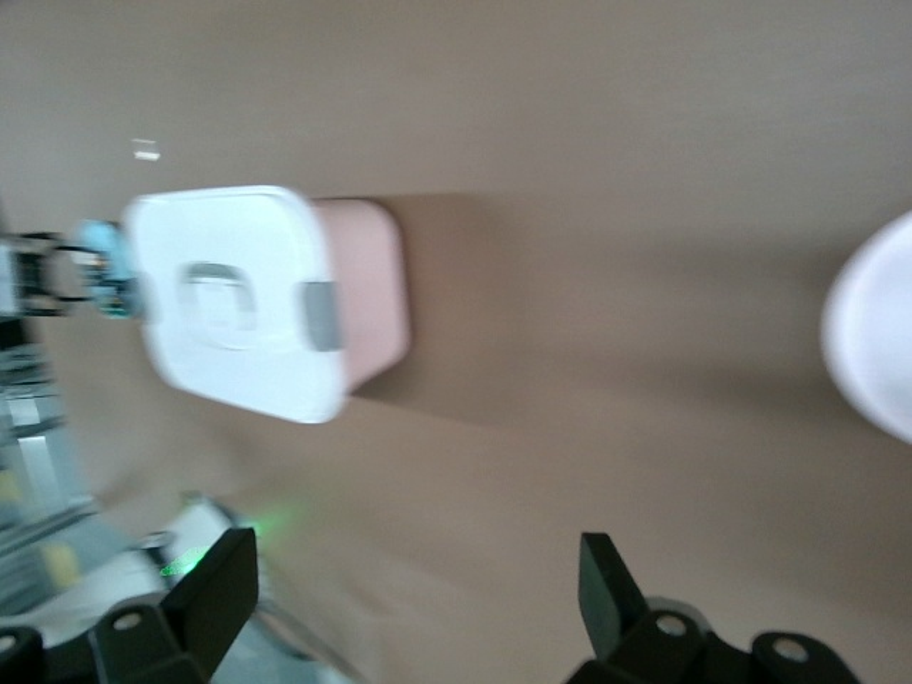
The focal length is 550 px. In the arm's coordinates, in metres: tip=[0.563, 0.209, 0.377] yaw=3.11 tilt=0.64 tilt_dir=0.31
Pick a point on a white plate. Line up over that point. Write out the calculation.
White plate: pixel (877, 344)
Going straight down, the gripper lands at: (701, 296)
Error right in the image ≈ 0.124 m
Error up in the image ≈ -0.018 m
Image right, in the arm's axes = (cos(yaw), sin(yaw)) = (cos(3.11), sin(3.11)) = (-1.000, 0.032)
Image up, in the arm's axes = (-sin(yaw), cos(yaw)) = (-0.032, -1.000)
Move = error right × image right + error up × image up = 0.124 × (-1.000, 0.032) + (-0.018) × (-0.032, -1.000) = (-0.123, 0.022) m
Goal = tip + move = (0.563, 0.209) + (-0.123, 0.022) = (0.440, 0.231) m
Length of the move = √((-0.123)² + 0.022²) = 0.125 m
Already lined up (within 0.02 m)? 0.125 ≥ 0.02, so no
